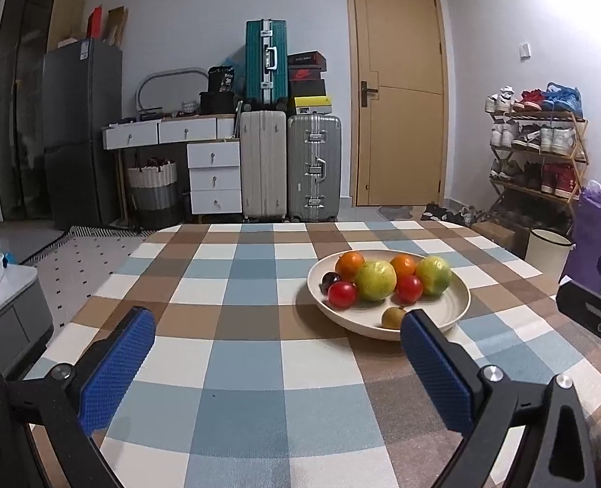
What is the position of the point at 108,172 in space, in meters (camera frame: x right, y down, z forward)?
(-1.600, -0.580, 2.038)

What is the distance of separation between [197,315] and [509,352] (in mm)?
390

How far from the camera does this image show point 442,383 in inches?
3.11

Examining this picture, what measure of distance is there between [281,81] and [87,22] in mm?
2271

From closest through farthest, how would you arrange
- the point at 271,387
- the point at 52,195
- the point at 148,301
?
the point at 271,387
the point at 148,301
the point at 52,195

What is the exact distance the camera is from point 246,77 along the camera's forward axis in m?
1.97

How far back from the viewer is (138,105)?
82.00 inches

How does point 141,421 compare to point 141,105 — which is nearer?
point 141,421

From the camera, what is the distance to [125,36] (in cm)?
191.0

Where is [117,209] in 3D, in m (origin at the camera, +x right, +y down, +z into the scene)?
(-1.594, -0.283, 2.214)

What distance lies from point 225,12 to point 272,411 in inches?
113.25

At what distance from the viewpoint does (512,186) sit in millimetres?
1581

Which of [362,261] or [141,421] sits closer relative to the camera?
[141,421]

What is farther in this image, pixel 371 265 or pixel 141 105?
pixel 141 105

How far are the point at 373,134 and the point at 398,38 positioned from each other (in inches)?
41.62

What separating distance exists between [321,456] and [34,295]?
32.57 inches

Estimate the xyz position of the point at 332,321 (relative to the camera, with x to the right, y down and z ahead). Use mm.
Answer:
(41, 96, 355)

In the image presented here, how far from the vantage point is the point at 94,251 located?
1748 mm

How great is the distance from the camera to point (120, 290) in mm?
387

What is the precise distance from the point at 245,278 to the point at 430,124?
2.88m

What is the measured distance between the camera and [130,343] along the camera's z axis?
8.6 centimetres

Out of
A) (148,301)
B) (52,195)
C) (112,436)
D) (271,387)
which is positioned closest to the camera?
(112,436)

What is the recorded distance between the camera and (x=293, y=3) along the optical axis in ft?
6.65
